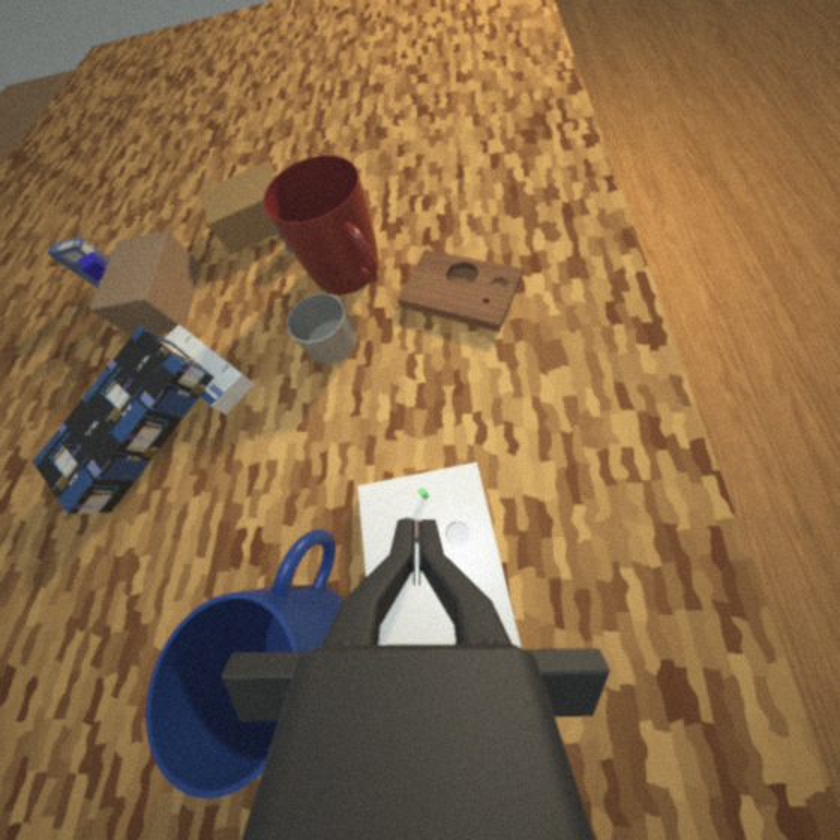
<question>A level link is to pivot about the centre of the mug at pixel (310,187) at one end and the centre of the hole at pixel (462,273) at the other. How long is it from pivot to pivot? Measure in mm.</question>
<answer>144</answer>
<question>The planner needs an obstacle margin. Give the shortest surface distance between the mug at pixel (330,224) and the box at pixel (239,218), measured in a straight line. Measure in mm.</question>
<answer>72</answer>
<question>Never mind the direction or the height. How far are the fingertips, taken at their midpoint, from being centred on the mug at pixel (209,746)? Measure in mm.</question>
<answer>125</answer>
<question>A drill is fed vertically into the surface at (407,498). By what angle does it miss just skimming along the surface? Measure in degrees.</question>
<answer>90</answer>
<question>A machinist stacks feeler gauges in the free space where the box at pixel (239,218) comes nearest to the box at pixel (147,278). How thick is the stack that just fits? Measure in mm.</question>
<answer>43</answer>
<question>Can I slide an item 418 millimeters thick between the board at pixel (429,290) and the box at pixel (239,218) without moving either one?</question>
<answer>No</answer>
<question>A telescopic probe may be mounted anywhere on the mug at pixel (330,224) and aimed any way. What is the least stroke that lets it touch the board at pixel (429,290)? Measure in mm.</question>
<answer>28</answer>
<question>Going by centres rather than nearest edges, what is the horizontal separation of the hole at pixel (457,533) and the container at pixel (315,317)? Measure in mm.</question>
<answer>238</answer>
